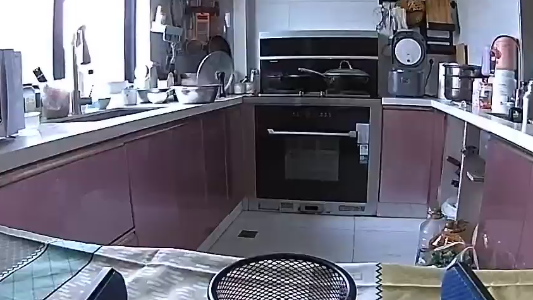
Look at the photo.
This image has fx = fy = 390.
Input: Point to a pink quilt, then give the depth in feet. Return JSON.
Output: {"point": null, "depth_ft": null}
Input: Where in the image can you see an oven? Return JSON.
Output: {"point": [310, 156]}
